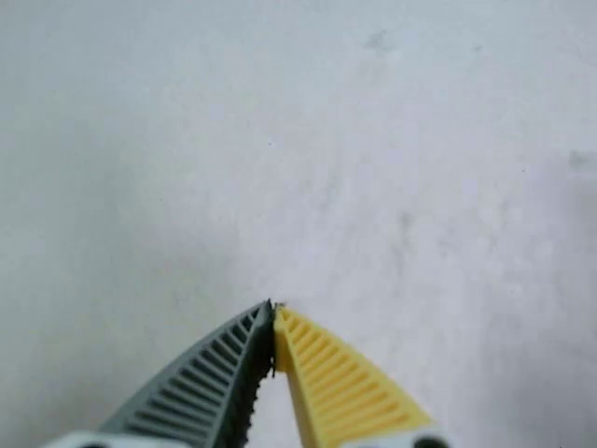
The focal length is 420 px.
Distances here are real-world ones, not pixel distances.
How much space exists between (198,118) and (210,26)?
0.071 m

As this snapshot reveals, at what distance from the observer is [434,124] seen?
236 millimetres

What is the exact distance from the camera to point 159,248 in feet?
0.644

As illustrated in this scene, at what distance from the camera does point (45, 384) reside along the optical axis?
6.63 inches

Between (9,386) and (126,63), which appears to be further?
(126,63)

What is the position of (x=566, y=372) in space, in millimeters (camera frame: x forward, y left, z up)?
(183, -116, -64)

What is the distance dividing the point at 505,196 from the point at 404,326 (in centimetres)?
9.0

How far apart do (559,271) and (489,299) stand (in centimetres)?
4.0

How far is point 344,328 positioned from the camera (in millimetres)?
185

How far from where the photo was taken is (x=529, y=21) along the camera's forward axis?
0.905ft

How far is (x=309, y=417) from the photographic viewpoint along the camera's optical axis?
0.284 feet

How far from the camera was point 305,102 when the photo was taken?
238 millimetres

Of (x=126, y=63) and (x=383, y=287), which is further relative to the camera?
(x=126, y=63)

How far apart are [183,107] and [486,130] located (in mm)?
169

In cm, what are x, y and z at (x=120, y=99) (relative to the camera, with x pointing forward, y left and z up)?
(23.2, 9.9, 6.9)

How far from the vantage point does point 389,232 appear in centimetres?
20.6

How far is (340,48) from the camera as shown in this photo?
257 mm

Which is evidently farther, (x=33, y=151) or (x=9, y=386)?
(x=33, y=151)

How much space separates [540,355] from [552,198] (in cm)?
8.3

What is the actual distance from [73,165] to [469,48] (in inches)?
9.40

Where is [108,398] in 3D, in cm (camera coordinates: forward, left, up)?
(16.8, 7.6, -6.9)

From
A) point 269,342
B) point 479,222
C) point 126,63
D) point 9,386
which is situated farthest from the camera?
point 126,63

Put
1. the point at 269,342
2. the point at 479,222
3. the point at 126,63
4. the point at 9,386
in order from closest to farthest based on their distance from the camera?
the point at 269,342 → the point at 9,386 → the point at 479,222 → the point at 126,63
